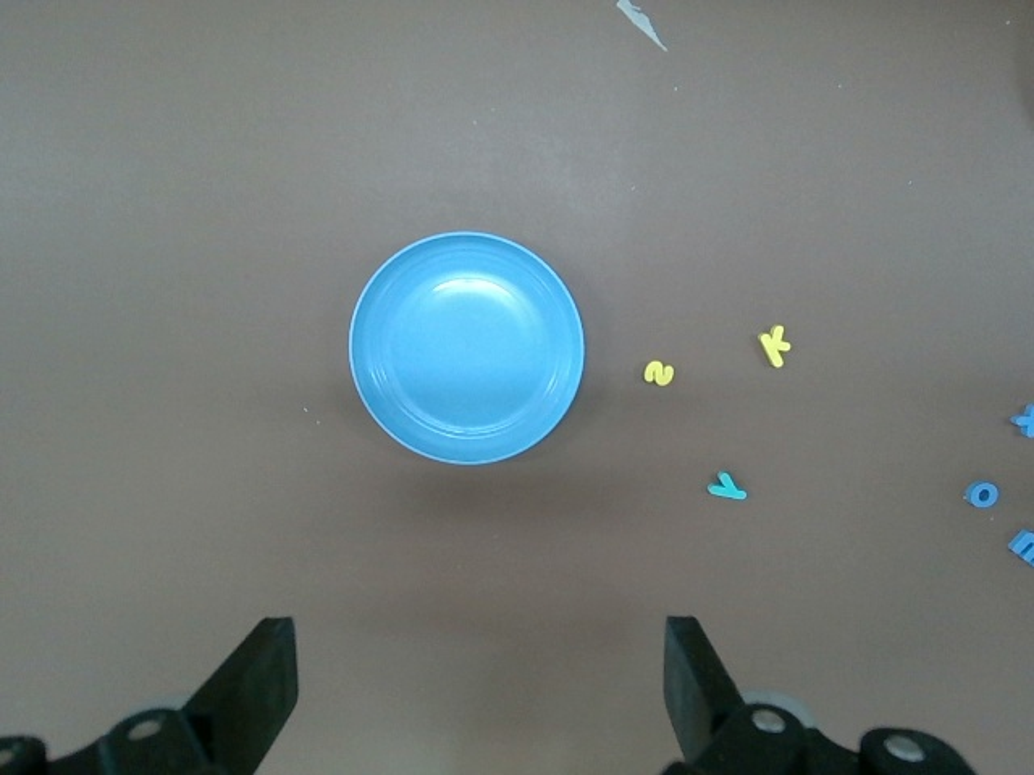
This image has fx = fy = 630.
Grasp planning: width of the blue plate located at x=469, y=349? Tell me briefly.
My estimate is 0.199m.
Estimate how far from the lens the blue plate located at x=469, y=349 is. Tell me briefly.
Maybe 0.547m.
